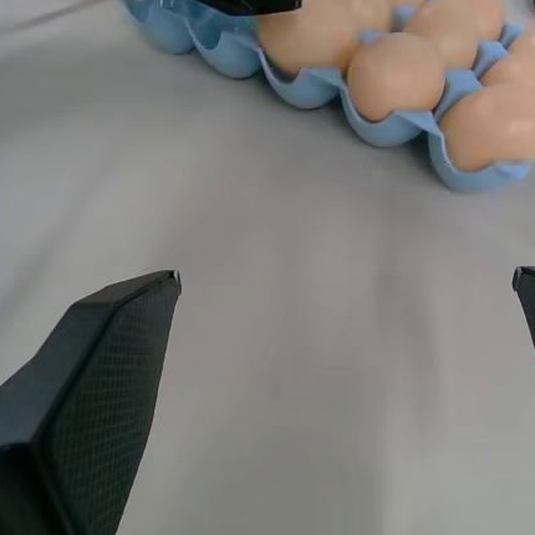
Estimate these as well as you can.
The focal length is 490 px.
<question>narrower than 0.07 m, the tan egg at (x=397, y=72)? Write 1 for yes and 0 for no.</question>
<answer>1</answer>
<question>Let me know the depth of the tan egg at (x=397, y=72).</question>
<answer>21.1 cm, roughly.</answer>
